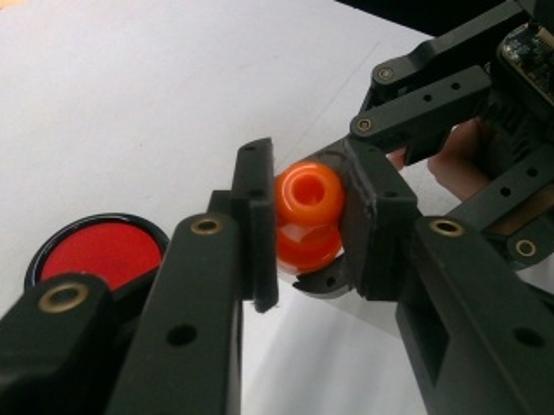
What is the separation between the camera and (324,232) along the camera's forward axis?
0.339 ft

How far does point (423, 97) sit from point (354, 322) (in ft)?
0.398

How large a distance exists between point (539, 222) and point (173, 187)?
0.631ft

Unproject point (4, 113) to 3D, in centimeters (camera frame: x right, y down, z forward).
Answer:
(-18.6, -6.4, 25.5)

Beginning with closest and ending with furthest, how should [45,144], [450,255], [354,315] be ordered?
[450,255], [354,315], [45,144]

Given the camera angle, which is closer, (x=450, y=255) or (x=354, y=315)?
(x=450, y=255)

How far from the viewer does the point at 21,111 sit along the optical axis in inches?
10.18

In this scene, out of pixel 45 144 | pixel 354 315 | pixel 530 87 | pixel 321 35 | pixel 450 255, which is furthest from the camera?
pixel 321 35

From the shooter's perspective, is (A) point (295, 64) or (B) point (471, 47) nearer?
(B) point (471, 47)

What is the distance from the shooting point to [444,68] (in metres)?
0.133

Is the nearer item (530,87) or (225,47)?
(530,87)

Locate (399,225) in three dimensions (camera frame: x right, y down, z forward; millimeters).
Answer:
(26, 4, 80)

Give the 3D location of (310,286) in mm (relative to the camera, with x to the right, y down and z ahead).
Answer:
(10, 24, 113)

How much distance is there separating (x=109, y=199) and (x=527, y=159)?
20.8 cm

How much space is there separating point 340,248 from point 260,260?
0.041m

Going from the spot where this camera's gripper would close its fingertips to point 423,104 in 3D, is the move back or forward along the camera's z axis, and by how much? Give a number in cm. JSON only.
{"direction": "forward", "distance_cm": 1.8}

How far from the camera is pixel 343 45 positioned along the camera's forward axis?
1.251 feet

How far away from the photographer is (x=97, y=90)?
28.4 cm

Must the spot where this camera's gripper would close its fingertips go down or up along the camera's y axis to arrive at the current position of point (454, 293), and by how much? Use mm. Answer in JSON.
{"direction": "down", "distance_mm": 18}

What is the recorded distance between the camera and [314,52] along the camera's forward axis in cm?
36.5

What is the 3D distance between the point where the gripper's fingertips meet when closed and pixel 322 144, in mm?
183

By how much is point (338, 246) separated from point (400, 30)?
15.76 inches

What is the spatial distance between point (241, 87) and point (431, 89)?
0.212m

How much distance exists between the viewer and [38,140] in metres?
0.245

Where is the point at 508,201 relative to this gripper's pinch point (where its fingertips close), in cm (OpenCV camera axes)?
(6.2, 0.3, 0.1)

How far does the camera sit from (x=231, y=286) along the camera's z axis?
0.060 meters

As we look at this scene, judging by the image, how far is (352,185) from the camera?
9.4cm
